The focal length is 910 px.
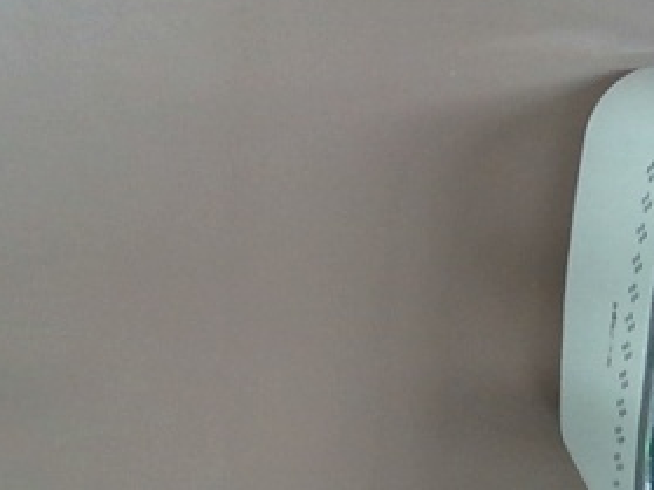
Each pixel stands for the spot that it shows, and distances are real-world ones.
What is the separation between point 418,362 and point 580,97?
182 mm

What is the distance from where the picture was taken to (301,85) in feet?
1.706

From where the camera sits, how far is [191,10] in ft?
1.687

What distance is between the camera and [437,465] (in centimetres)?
56.2

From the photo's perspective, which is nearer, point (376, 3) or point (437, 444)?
point (376, 3)

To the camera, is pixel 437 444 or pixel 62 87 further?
pixel 437 444

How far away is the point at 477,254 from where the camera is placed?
1.758 ft

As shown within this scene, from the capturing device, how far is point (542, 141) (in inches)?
20.56

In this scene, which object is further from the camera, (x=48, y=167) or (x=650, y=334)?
(x=48, y=167)

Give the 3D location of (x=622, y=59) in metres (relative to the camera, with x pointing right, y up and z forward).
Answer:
(0.167, 0.104, 0.512)

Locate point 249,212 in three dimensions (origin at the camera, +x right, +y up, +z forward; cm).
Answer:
(-4.5, 1.9, 53.5)

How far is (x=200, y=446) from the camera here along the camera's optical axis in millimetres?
565

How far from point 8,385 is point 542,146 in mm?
354

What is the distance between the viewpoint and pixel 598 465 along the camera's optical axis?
442 mm

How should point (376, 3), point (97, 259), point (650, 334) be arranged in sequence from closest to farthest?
point (650, 334) < point (376, 3) < point (97, 259)

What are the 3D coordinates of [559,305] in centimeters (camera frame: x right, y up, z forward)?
(13.9, -3.7, 54.0)

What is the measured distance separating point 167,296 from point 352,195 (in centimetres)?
12.7

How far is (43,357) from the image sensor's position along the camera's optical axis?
1.825 feet

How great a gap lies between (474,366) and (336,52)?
0.669 feet

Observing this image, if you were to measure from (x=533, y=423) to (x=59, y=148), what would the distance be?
0.328 meters

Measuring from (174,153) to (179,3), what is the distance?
0.277 feet

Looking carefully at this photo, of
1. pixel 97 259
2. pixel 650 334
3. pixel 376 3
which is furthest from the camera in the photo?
pixel 97 259

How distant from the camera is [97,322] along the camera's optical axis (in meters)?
0.551
